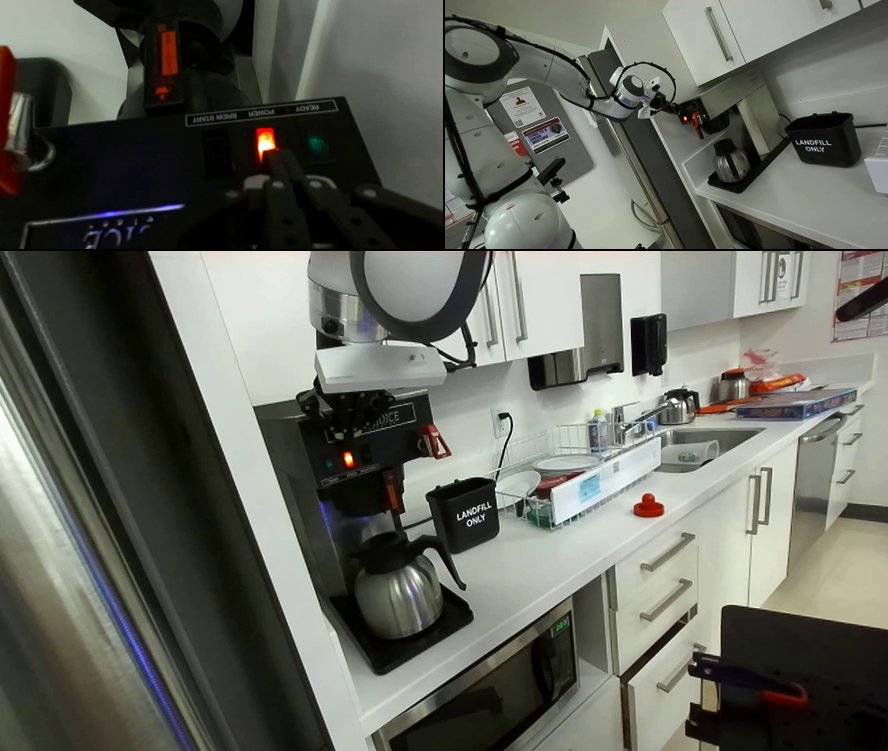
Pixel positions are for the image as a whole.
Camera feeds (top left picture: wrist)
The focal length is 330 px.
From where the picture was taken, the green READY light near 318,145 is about 0.186 metres away.
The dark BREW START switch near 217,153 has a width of 0.015 metres.
